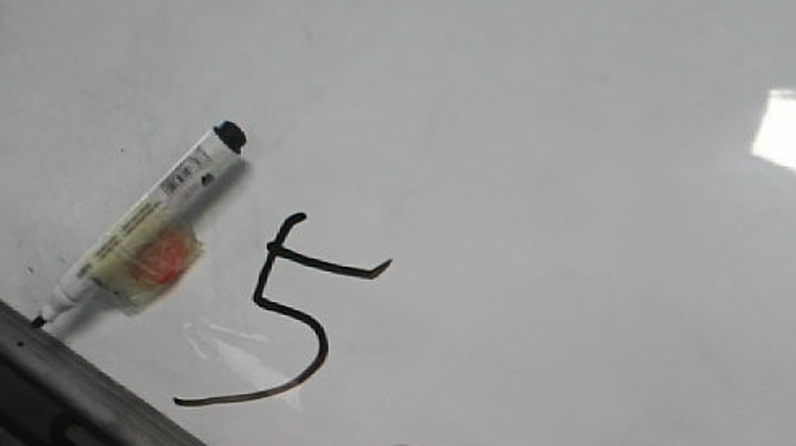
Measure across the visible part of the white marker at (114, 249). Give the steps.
Real size ≈ 14.2 cm
Edges: (35, 327), (240, 129)
Apparent size = √((240 - 35)² + (327 - 129)²) = 285 px
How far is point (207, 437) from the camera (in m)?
0.337
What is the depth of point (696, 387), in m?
0.270
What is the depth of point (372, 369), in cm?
31.6
